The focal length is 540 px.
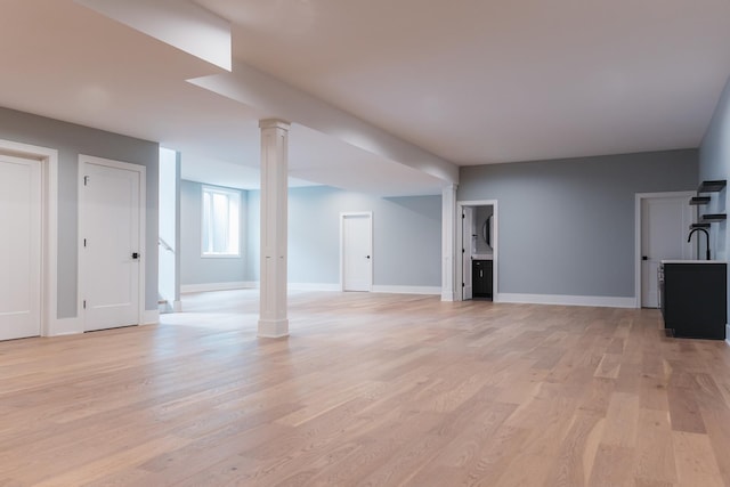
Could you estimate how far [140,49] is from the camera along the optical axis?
3.64 meters

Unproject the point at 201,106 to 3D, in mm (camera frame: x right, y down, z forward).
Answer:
(-1533, -1282, 5047)

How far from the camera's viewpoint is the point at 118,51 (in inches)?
145

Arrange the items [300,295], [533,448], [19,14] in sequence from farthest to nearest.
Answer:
[300,295]
[19,14]
[533,448]

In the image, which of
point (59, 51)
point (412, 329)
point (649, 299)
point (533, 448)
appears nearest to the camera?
point (533, 448)

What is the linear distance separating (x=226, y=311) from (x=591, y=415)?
20.4 ft

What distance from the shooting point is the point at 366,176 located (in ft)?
30.4

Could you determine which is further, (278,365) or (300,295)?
(300,295)

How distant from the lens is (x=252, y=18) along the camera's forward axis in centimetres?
402

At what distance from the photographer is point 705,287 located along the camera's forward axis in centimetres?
548

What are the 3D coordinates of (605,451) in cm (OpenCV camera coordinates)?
(103, 89, 231)

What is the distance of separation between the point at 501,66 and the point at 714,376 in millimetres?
3083

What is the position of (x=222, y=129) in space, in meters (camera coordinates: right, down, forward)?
(-1.56, -1.26, 5.93)

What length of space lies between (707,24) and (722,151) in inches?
89.2

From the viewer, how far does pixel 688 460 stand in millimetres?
2209

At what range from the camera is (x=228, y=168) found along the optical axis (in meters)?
10.7

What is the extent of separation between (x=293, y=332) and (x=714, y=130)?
562 cm

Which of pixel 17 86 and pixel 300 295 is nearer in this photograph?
pixel 17 86

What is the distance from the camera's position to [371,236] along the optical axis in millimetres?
12766

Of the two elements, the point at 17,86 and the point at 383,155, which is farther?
the point at 383,155

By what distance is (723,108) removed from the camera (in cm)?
573

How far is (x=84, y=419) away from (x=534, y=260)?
8.45 m

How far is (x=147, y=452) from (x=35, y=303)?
13.7 feet
